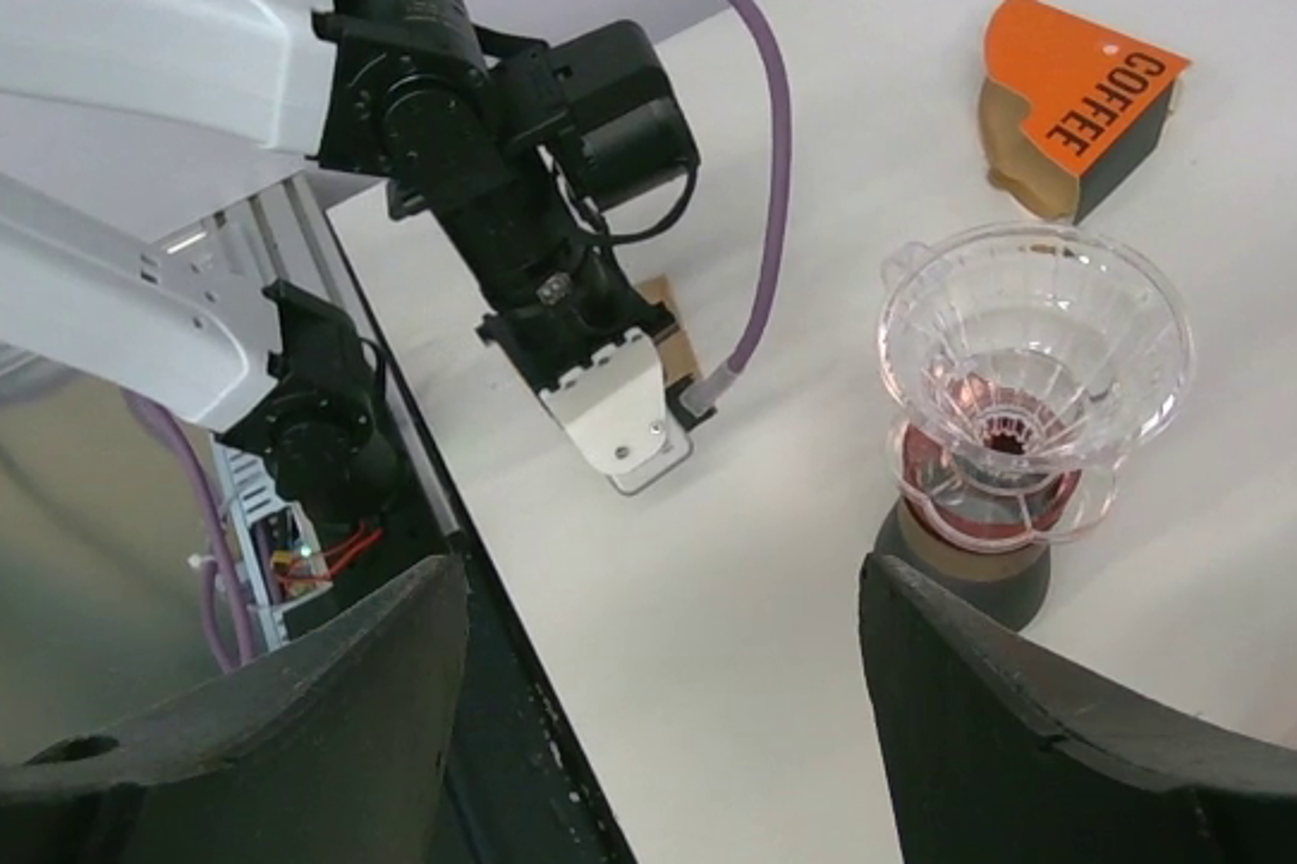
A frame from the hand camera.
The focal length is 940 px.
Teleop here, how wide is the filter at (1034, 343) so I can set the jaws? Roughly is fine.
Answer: 10 cm
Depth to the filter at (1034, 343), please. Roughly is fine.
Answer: 37 cm
